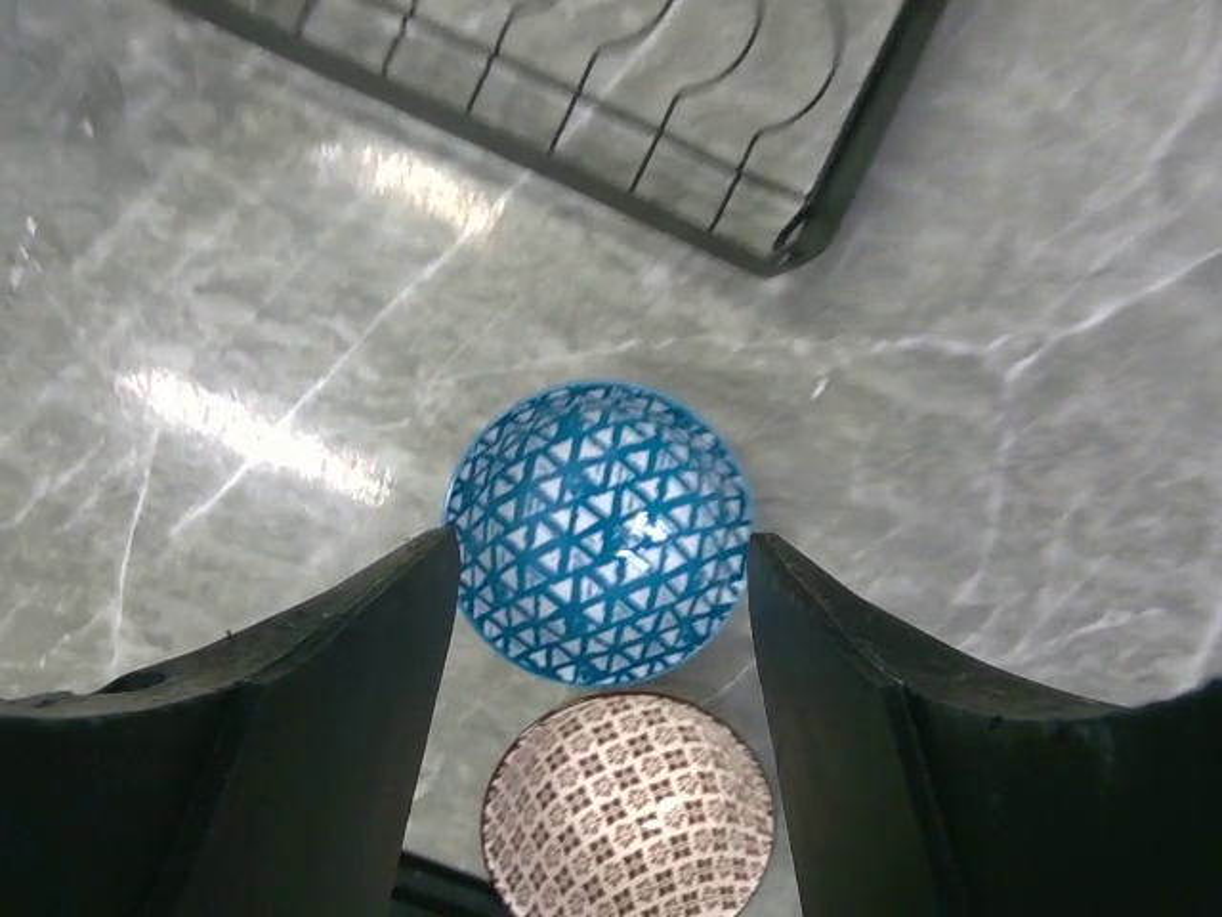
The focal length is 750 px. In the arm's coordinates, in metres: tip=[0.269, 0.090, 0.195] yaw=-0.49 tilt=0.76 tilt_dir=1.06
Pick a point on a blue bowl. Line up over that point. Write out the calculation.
Blue bowl: pixel (600, 505)
Going straight down, the gripper lands at: (609, 457)
Error right in the picture ≈ -0.004 m
Error up in the picture ≈ -0.019 m
Picture right, in the arm's axes = (cos(yaw), sin(yaw)) = (cos(-0.49), sin(-0.49)) = (0.882, -0.471)
Picture up, in the arm's axes = (-sin(yaw), cos(yaw)) = (0.471, 0.882)
Move = error right · picture right + error up · picture up = -0.004 · (0.882, -0.471) + (-0.019) · (0.471, 0.882) = (-0.012, -0.015) m
Target = tip + move = (0.269, 0.090) + (-0.012, -0.015) = (0.257, 0.075) m
Distance to move = √((-0.012)² + (-0.015)²) = 0.019 m
Lined up before moving (within 0.02 m)? 0.019 < 0.02, so yes
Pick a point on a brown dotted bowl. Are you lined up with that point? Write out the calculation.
Brown dotted bowl: pixel (625, 807)
Going straight down, the gripper lands at: (609, 457)
Error right in the picture ≈ 0.006 m
Error up in the picture ≈ -0.142 m
Picture right, in the arm's axes = (cos(yaw), sin(yaw)) = (cos(-0.49), sin(-0.49)) = (0.882, -0.471)
Picture up, in the arm's axes = (-sin(yaw), cos(yaw)) = (0.471, 0.882)
Move = error right · picture right + error up · picture up = 0.006 · (0.882, -0.471) + (-0.142) · (0.471, 0.882) = (-0.062, -0.128) m
Target = tip + move = (0.269, 0.090) + (-0.062, -0.128) = (0.207, -0.038) m
Distance to move = √((-0.062)² + (-0.128)²) = 0.142 m
Lined up (within 0.02 m)? 0.142 ≥ 0.02, so no
